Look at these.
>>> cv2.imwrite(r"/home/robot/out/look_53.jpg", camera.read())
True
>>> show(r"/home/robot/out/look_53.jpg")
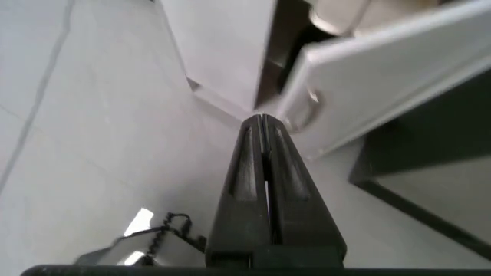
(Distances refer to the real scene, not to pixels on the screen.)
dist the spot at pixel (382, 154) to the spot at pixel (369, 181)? approx. 9.1 centimeters
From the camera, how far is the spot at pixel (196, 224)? approx. 75.9 centimeters
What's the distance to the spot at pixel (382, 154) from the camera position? approx. 73.9 centimeters
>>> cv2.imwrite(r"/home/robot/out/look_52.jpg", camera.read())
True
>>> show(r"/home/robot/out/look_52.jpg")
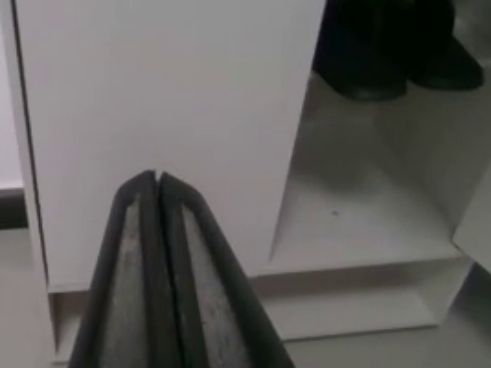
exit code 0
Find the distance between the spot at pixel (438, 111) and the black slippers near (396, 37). approx. 14.9 centimeters
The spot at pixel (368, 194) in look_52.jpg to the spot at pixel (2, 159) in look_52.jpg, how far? approx. 41.7 centimeters
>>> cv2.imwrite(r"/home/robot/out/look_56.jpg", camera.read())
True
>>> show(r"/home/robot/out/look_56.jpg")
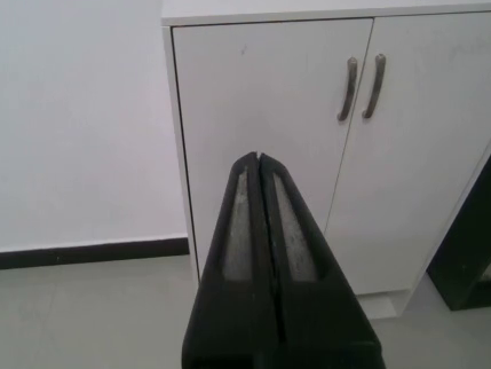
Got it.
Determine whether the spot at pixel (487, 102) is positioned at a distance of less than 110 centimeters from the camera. yes
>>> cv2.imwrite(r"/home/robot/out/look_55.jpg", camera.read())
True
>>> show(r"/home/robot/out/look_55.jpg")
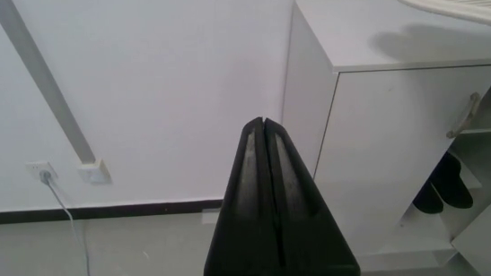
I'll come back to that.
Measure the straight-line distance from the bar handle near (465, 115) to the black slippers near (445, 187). approx. 29.6 centimeters
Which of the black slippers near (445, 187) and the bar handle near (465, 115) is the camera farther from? the black slippers
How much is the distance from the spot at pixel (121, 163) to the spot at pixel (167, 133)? approx. 16.5 centimeters
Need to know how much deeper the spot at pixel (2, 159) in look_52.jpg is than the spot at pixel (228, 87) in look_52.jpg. approx. 24.4 centimeters
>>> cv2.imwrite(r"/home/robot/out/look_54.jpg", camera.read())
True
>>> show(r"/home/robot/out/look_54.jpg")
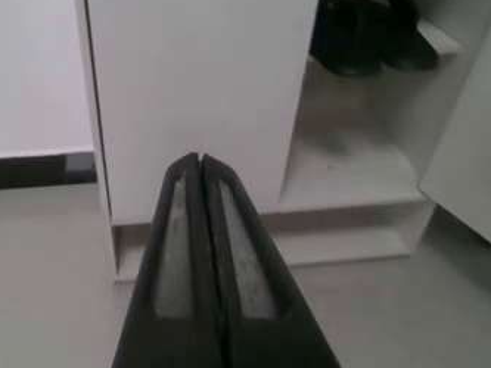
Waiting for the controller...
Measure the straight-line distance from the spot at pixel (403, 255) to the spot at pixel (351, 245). approx. 7.7 centimeters
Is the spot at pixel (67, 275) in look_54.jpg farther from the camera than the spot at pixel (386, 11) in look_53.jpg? yes
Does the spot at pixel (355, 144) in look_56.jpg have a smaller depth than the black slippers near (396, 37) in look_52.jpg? yes
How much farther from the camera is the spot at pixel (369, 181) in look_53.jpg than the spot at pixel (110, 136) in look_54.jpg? 27.3 centimeters
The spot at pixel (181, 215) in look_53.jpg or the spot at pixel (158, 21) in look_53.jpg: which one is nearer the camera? the spot at pixel (181, 215) in look_53.jpg
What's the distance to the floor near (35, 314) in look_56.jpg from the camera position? approx. 81.3 centimeters
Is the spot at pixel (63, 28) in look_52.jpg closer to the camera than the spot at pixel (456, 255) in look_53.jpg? yes
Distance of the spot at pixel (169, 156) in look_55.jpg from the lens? approx. 75.2 centimeters
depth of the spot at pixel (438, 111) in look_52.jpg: approx. 68.2 centimeters
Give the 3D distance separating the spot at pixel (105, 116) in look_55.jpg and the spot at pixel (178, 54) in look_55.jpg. approx. 23.0 centimeters
